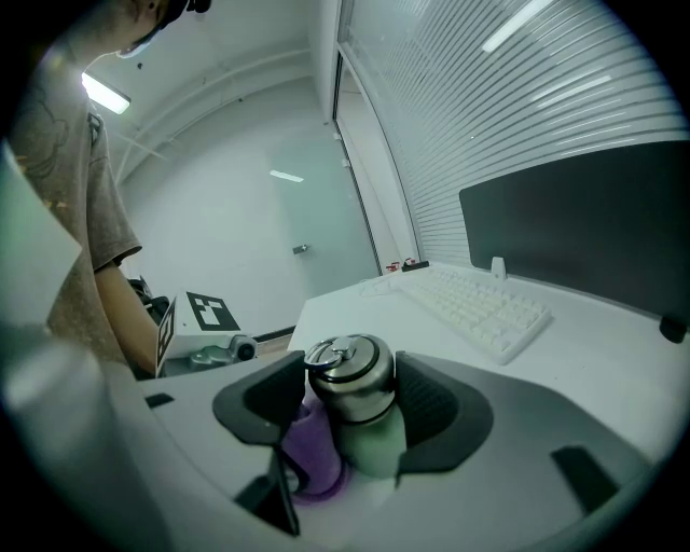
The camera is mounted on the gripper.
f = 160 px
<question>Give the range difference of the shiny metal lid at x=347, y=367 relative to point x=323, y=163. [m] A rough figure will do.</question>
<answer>Approximately -1.5 metres.</answer>
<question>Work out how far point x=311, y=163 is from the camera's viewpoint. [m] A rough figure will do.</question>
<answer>It's 1.6 metres away.</answer>
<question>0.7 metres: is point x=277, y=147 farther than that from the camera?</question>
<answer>Yes.</answer>
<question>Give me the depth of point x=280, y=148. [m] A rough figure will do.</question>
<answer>1.5 metres, roughly.</answer>
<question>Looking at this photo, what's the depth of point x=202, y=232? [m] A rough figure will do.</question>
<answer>1.7 metres, roughly.</answer>
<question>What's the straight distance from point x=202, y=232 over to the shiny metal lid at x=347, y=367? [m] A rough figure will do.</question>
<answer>2.5 metres or so.</answer>
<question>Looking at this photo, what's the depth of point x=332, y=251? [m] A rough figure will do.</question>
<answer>I'd say 1.8 metres.</answer>
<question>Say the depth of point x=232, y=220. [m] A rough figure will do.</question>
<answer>Looks like 1.7 metres.</answer>
